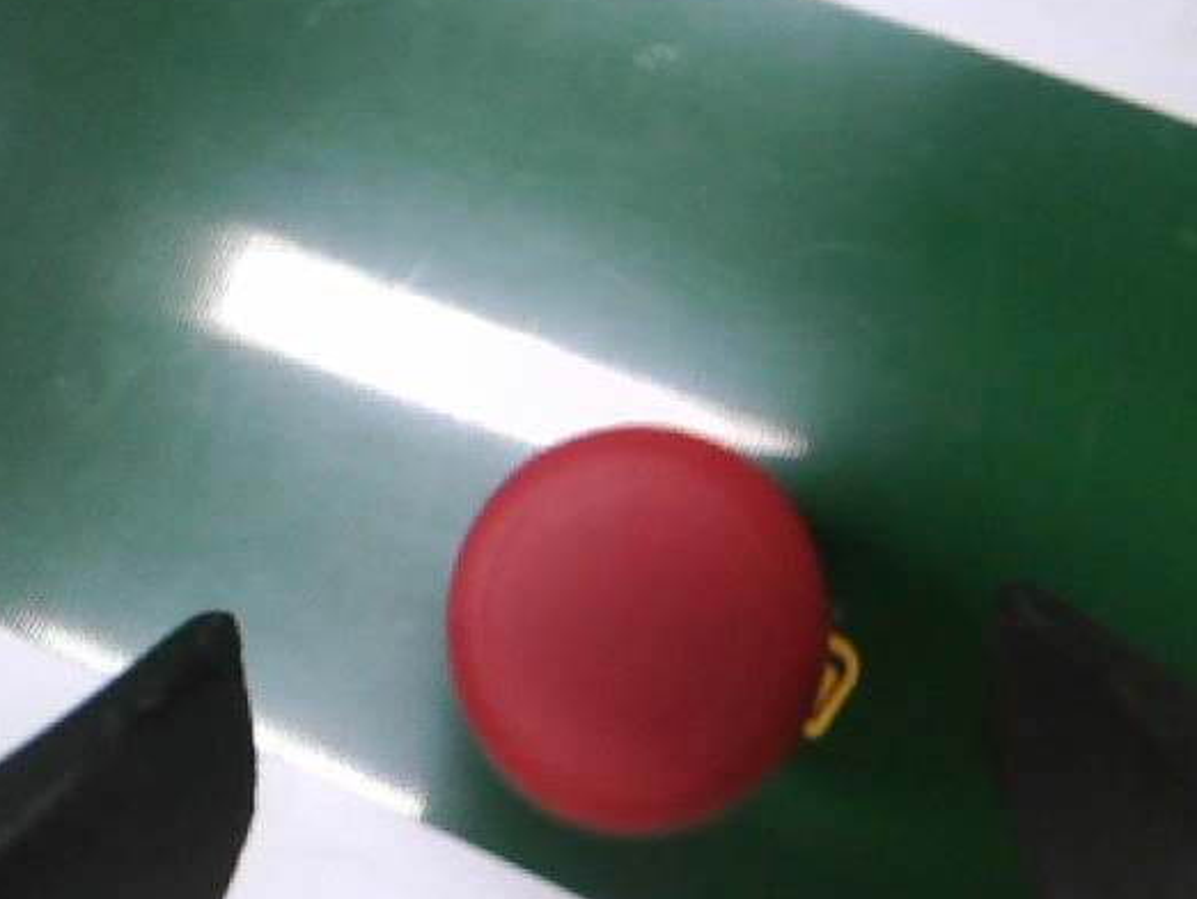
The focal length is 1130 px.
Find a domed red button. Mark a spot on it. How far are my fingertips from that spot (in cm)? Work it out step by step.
Where the fingertips would meet: at (636, 689), depth ~ 11.7 cm
Domed red button: at (638, 611), depth ~ 11.7 cm
Forward = object depth - fingertip depth = 11.7 - 11.7 = 0.0 cm
Right of the fingertips ~ 0.0 cm
Down from the fingertips ~ -0.8 cm
Distance = sqrt(forward**2 + right**2 + down**2) = sqrt(0.0**2 + 0.0**2 + (-0.8)**2) = 0.8 cm
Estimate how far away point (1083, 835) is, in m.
0.10
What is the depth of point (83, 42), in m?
0.20
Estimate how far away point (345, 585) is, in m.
0.19
